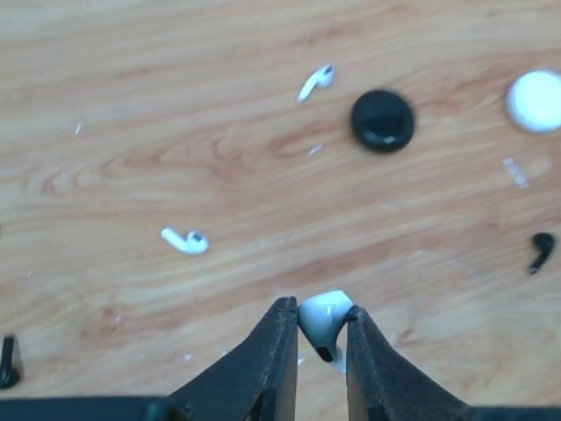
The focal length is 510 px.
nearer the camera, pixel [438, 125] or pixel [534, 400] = pixel [534, 400]
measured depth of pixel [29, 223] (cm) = 34.7
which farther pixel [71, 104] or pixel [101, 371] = pixel [71, 104]
